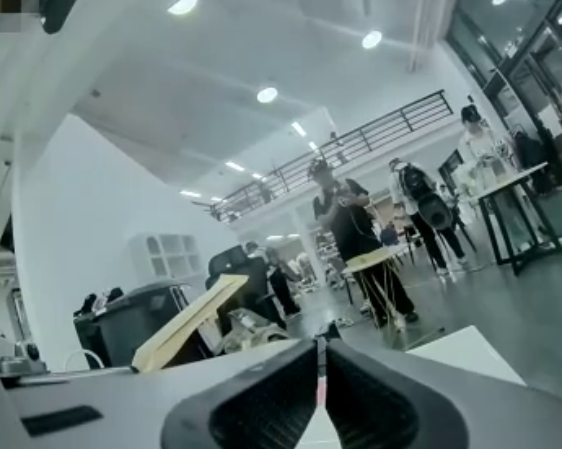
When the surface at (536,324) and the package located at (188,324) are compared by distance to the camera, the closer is the package located at (188,324).
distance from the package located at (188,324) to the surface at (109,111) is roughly 7.08 m
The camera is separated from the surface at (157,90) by 5.20 m.
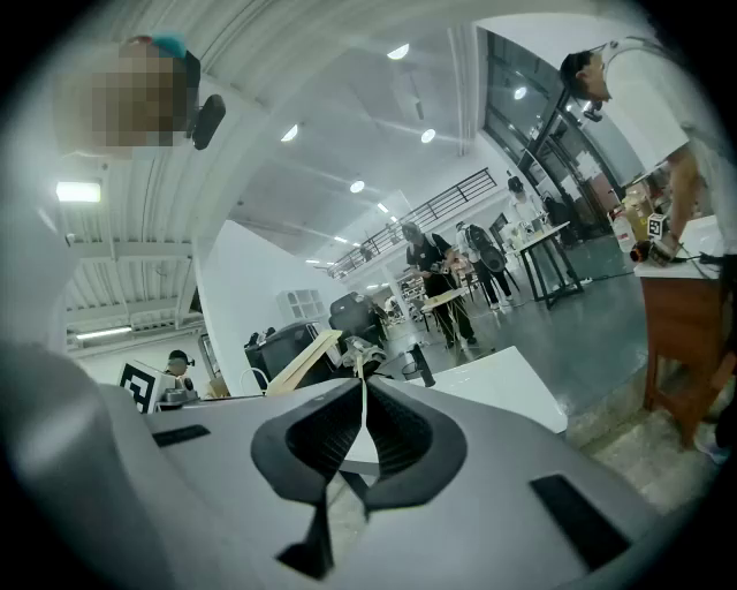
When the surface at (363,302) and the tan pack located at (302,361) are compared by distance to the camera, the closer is the tan pack located at (302,361).
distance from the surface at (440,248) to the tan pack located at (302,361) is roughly 2.09 m
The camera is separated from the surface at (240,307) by 2.39 m.
